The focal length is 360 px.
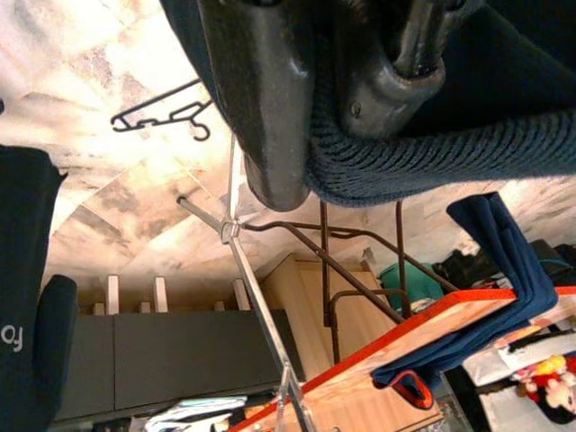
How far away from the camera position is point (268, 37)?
6.2 centimetres

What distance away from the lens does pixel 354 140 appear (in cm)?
6.7

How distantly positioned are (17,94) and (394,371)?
1.028 meters

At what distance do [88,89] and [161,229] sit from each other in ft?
1.932

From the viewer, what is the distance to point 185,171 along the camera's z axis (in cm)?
109.4

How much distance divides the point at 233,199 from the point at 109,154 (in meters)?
0.373

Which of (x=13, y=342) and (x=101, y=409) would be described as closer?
(x=13, y=342)

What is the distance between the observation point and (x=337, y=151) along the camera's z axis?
0.068 m

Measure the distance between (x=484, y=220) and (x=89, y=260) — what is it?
1291 mm

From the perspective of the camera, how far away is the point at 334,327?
105.2 centimetres

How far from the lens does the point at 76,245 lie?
4.006 feet

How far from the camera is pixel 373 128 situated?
0.065 m

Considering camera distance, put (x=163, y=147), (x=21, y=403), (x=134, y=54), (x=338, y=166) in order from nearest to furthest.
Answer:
(x=338, y=166) → (x=21, y=403) → (x=134, y=54) → (x=163, y=147)

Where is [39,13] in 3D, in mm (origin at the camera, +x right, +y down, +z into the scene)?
(-472, -398, 665)

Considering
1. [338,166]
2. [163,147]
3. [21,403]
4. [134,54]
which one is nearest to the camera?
[338,166]

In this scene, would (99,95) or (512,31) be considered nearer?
(512,31)

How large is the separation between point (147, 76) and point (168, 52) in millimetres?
78

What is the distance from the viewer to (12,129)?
2.712ft

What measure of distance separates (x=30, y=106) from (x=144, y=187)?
36.5cm

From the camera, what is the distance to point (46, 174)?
766mm

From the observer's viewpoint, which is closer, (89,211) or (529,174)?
(529,174)

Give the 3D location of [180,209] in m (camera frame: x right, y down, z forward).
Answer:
(-0.372, -0.050, 1.226)

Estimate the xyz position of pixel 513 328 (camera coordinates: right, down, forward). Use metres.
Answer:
(0.457, 0.211, 0.712)
